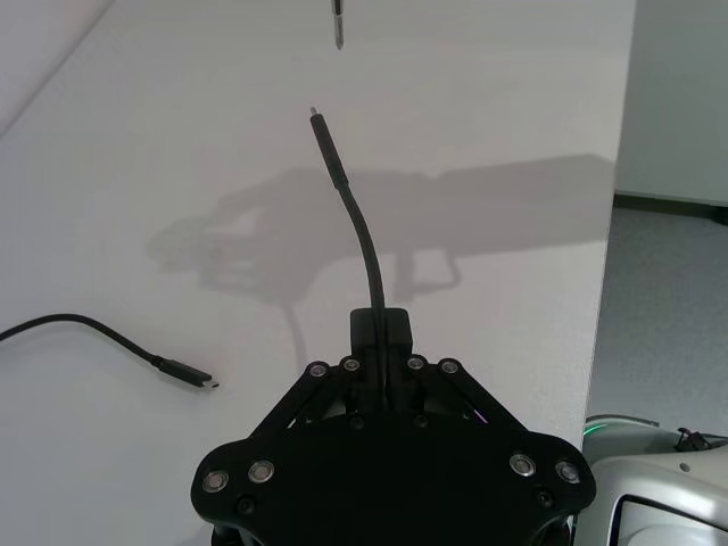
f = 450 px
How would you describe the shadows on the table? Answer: They are soft-edged and fairly faint, spreading across the middle of the pale surface.
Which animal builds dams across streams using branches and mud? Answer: Beavers build dams out of branches and mud.
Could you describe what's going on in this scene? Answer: A black gripper holds a dark cable upright over a pale tabletop, with its connector end pointing away. Another dark cable end lies to the left, and a thin metal tip pokes in at the top. To the right, past the table's edge, there is a grey floor and part of a light-coloured machine.
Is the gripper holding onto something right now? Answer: Yes, it is.
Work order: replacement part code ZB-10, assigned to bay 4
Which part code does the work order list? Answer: ZB-10
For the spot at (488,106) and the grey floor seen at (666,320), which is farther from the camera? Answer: the grey floor seen at (666,320)
